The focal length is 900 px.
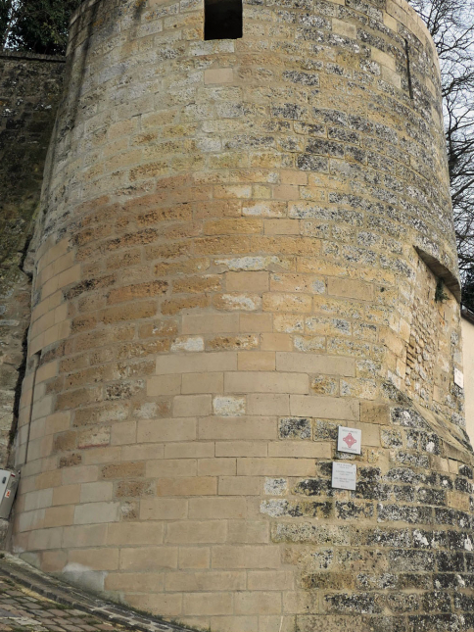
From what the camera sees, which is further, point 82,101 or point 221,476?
point 82,101

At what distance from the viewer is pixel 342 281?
690cm

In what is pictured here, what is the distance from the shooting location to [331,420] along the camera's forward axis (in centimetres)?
652

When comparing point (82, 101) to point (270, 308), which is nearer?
point (270, 308)

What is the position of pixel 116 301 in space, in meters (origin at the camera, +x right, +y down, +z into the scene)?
(-0.95, -0.12, 7.06)

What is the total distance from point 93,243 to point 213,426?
77.3 inches

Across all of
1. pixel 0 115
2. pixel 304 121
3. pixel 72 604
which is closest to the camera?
pixel 72 604

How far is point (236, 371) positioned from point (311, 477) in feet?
2.98

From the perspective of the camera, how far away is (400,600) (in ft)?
20.6

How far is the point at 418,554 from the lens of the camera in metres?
6.52

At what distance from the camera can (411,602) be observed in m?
6.34

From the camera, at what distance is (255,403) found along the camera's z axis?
645 centimetres

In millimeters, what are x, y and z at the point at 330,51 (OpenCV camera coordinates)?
(786, -2219, 7438)

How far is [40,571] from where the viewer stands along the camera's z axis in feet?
22.5

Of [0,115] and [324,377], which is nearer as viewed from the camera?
[324,377]

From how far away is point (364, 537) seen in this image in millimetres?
6316

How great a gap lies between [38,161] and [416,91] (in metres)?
4.38

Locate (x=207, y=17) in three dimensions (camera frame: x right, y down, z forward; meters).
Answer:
(-0.26, -2.63, 7.78)

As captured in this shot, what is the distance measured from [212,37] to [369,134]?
172 cm

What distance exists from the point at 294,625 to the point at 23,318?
426 centimetres

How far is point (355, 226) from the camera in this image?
7081 millimetres

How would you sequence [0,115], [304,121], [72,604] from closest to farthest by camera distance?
[72,604] → [304,121] → [0,115]

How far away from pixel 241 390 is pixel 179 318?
734 millimetres
